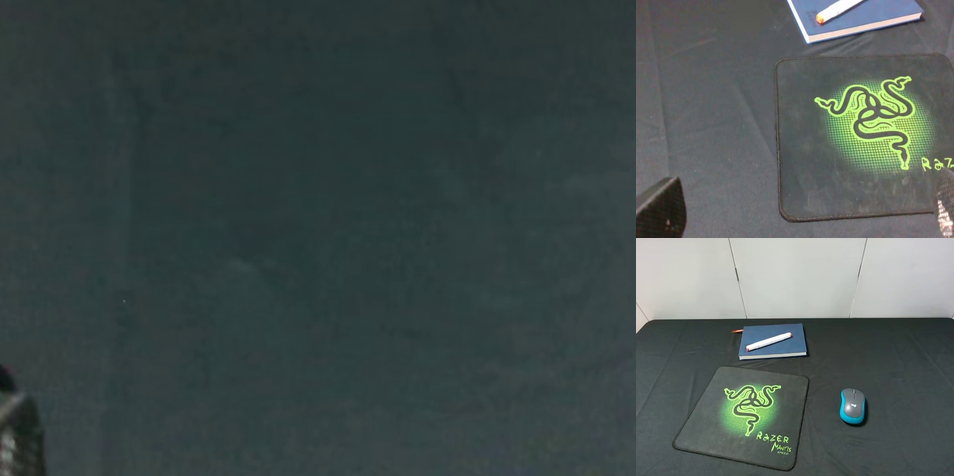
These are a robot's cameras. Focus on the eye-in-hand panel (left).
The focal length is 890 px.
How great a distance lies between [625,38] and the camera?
0.582 metres

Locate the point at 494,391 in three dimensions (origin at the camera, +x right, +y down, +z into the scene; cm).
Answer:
(8.3, 7.2, 41.5)

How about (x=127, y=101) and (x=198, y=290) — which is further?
(x=127, y=101)

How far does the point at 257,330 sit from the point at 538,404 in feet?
0.455

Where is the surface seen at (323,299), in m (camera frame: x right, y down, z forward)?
(0.003, 0.031, 0.449)

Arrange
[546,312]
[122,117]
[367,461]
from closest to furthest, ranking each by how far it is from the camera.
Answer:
[367,461] → [546,312] → [122,117]

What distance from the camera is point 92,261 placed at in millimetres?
465

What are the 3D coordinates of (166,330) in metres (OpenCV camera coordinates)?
(-0.073, 0.045, 0.437)

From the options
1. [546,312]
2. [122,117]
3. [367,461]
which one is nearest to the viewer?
[367,461]

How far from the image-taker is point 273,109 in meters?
0.538

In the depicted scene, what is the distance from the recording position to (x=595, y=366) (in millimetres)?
424

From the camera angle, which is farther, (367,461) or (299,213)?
(299,213)

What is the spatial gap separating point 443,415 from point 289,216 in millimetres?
141

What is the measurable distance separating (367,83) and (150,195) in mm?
155

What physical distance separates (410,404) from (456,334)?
0.046 meters

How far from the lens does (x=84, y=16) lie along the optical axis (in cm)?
59.6

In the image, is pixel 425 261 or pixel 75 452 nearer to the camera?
pixel 75 452

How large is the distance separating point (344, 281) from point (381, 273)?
0.020 metres

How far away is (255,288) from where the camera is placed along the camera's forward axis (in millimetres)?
453

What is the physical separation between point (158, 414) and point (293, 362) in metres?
0.066

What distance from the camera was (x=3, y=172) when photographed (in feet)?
1.656

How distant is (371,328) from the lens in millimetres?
438

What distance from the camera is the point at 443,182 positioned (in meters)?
0.500
